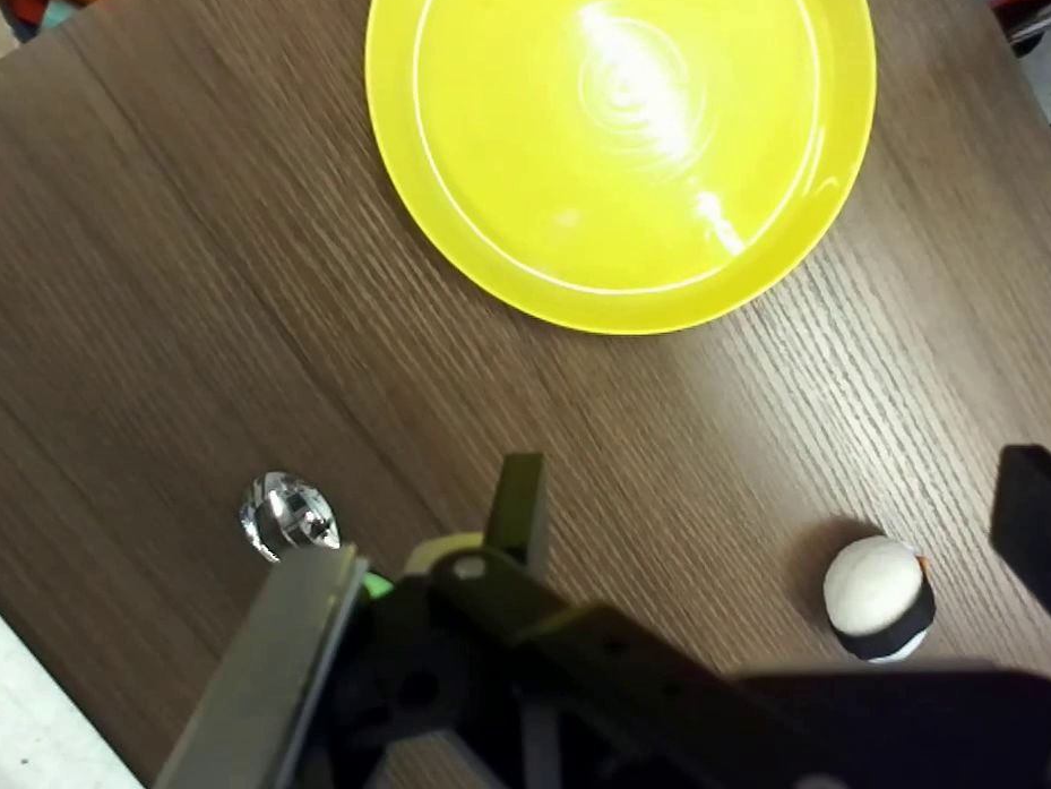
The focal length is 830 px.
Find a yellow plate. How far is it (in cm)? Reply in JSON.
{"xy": [622, 113], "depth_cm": 32.1}
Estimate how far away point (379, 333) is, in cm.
32.0
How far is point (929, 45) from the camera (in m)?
0.337
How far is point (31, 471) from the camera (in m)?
0.309
